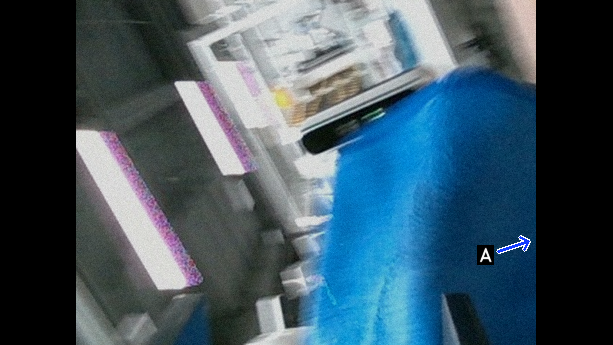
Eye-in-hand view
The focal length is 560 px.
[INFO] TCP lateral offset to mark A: Right: 7.2 cm.
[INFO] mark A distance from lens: 19.9 cm.
